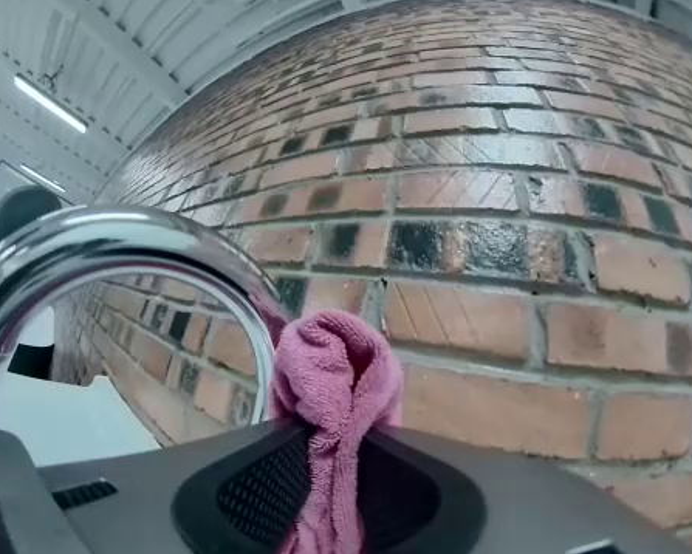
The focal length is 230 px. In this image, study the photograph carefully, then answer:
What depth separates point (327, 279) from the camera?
218mm

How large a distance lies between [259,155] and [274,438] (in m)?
0.424

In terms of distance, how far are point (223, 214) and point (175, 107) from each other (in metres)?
2.128

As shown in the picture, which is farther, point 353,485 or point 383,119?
point 383,119

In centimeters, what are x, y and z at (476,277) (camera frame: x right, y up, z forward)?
(10.1, 0.1, 16.9)

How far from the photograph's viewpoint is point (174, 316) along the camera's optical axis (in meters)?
0.294

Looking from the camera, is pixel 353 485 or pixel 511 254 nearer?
pixel 353 485

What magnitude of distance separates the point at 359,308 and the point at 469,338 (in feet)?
0.293

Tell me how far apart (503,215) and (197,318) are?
1.178 ft

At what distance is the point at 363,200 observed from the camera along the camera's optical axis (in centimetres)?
24.1

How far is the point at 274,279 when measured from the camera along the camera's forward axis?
0.243 m

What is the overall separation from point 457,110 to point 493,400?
319 millimetres

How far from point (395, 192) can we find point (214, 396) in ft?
0.952

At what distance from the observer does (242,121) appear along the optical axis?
49.6cm

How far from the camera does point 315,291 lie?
21.8 cm

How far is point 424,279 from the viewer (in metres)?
0.184

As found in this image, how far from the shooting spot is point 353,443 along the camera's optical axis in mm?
81

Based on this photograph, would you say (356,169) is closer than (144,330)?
Yes

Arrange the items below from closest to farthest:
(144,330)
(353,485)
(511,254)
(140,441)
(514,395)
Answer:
1. (353,485)
2. (514,395)
3. (511,254)
4. (140,441)
5. (144,330)

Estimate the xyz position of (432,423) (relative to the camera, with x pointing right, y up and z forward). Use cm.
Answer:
(6.2, -10.0, 13.9)

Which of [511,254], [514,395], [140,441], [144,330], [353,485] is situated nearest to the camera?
[353,485]

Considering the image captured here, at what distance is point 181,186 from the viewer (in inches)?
19.03

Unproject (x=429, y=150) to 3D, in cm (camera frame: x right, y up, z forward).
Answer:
(9.2, 14.0, 23.8)
